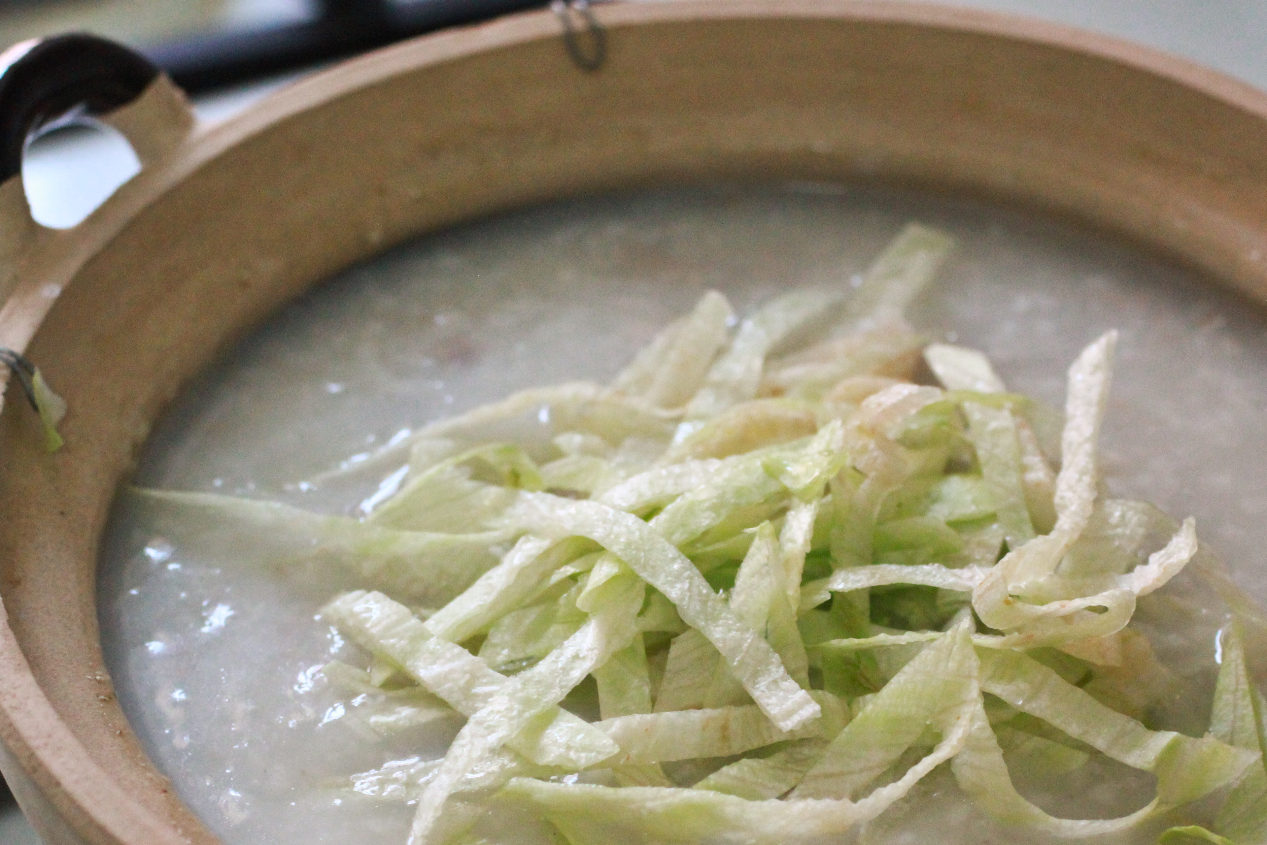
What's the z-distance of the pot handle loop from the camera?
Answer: 0.36 m
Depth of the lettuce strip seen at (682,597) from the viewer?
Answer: 0.32 m
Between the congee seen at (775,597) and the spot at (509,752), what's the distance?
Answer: 0.04 m
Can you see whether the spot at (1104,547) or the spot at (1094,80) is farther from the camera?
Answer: the spot at (1094,80)
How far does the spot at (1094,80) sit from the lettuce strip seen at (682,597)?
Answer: 0.14 m
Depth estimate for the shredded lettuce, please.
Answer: 0.32 m
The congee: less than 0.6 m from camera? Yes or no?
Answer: yes
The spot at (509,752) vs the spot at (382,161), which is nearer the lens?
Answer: the spot at (509,752)
